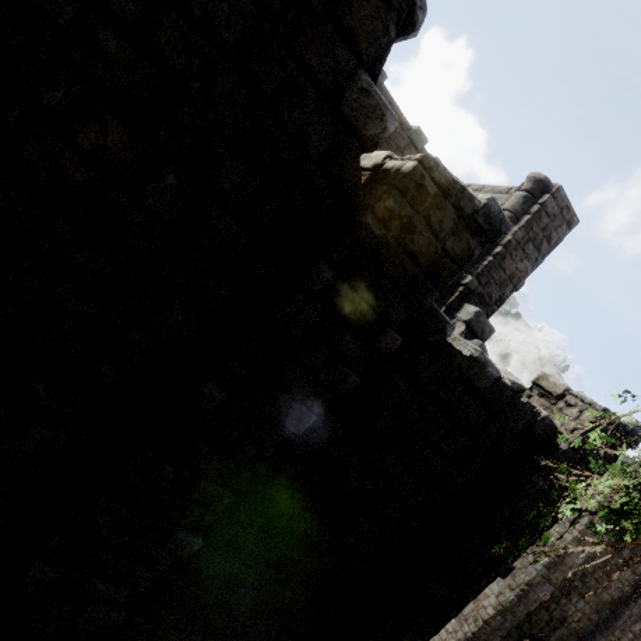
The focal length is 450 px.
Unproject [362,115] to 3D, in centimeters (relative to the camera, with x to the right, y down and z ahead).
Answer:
(41, -199, 450)

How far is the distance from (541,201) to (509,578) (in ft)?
50.9

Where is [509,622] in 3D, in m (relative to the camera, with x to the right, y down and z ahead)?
(7.74, 12.39, 17.31)

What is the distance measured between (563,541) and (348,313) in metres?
18.1

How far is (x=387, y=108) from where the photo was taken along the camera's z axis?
454 cm

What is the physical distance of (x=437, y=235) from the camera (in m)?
4.80

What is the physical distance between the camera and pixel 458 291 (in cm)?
1097

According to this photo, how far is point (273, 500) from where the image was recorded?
577cm

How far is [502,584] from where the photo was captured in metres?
17.8

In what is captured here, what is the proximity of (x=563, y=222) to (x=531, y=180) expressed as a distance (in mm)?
1329

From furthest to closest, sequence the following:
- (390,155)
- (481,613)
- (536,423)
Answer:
(481,613)
(536,423)
(390,155)

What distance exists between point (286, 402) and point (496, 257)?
7.99 metres

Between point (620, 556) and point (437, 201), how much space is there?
68.6ft

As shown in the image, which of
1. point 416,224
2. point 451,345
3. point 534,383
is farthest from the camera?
point 534,383

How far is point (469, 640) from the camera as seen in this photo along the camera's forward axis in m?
17.2

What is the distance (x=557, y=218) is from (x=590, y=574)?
15.9 m

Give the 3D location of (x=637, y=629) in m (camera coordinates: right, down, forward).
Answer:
(13.88, 13.50, 18.25)

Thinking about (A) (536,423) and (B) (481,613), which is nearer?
(A) (536,423)

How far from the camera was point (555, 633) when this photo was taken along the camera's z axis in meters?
18.2

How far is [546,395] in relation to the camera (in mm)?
7470

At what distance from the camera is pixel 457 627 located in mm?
17784

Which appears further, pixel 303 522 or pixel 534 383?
pixel 534 383
